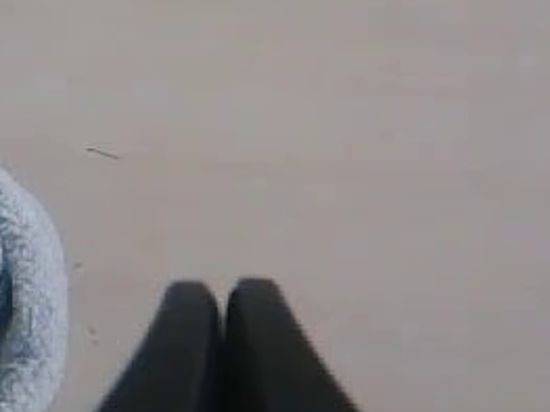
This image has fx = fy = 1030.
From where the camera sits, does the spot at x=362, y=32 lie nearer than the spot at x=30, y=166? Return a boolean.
false
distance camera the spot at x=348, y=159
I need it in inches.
around 19.3 inches
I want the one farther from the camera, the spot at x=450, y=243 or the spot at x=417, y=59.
the spot at x=417, y=59
